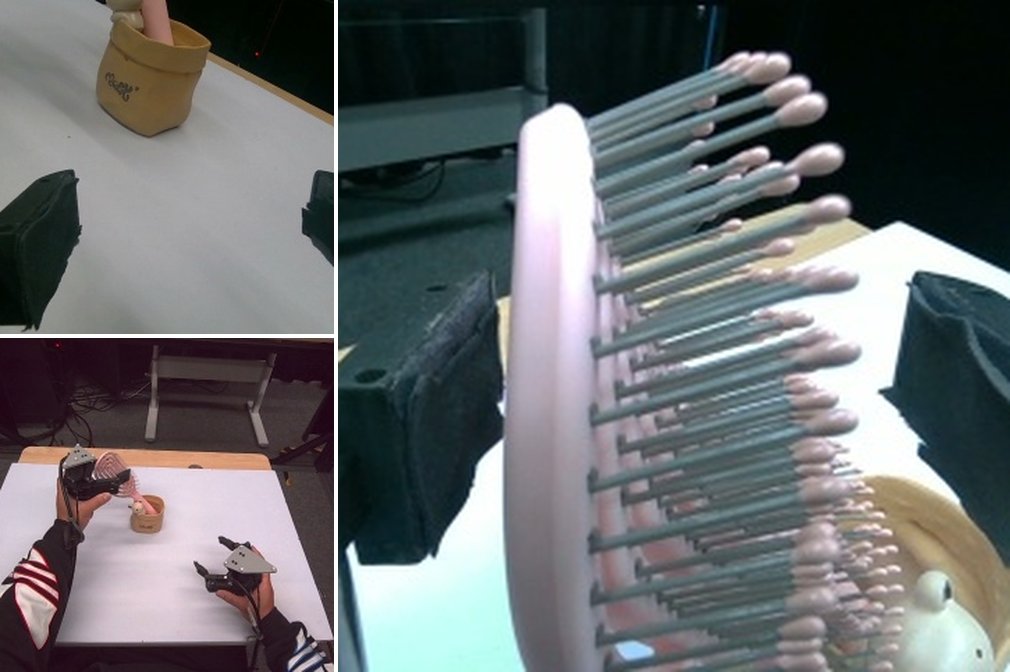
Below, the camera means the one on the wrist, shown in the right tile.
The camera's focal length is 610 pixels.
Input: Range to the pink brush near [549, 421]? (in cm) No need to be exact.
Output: Roughly 7 centimeters
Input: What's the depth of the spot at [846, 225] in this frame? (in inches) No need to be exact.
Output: Roughly 23 inches
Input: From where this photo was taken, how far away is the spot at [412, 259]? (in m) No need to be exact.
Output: Roughly 1.61 meters
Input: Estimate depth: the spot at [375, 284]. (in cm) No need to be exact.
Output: Roughly 150 centimeters
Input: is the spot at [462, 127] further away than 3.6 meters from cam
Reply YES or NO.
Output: NO
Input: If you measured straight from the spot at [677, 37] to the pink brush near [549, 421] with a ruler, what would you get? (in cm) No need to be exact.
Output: Roughly 248 centimeters
